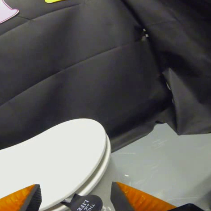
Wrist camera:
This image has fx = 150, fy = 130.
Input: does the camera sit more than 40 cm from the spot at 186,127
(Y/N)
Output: Y.
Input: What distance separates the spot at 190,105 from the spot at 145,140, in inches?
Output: It's about 14.2 in.
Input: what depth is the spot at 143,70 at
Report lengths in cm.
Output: It's about 80.8 cm away.
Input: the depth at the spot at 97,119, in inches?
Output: It's 30.0 in away.
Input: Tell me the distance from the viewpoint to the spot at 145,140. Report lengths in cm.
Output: That's 75.3 cm.
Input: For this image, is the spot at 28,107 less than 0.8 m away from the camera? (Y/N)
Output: Y.
